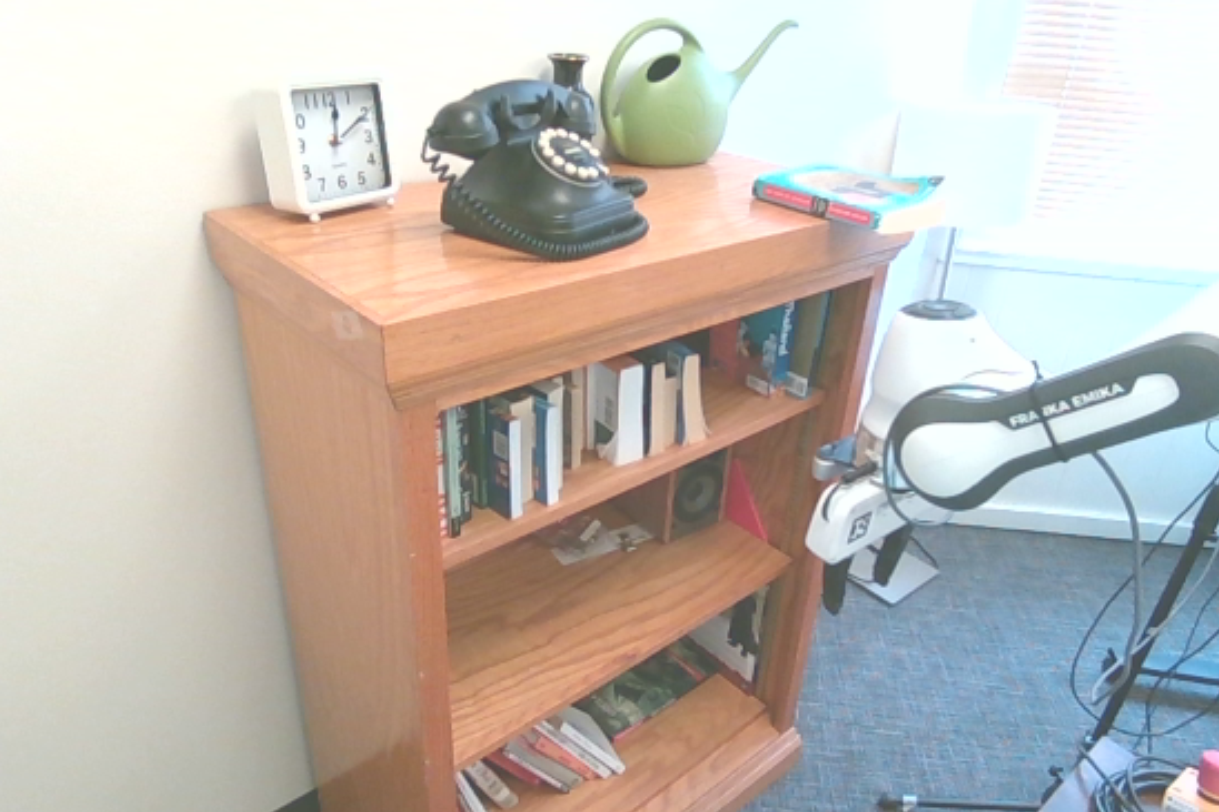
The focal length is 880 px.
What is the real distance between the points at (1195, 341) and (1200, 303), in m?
0.043
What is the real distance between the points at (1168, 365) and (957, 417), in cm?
14.9
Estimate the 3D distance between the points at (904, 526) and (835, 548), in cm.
13.9
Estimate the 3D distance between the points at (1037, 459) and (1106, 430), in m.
0.053
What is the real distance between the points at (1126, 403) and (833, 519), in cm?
29.4
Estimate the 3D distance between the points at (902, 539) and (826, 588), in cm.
10.5
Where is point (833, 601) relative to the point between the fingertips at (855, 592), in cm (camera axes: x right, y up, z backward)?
-3.5, -0.3, 3.7
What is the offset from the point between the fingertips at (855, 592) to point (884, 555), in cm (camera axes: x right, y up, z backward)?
3.4, 4.2, -0.5
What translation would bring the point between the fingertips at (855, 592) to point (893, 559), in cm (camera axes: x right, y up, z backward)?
4.1, 3.8, 0.4
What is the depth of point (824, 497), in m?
0.864
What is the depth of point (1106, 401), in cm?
63.1
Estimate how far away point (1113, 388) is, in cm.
62.6
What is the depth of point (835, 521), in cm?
85.5
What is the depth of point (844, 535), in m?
0.865
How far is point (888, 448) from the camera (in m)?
0.849
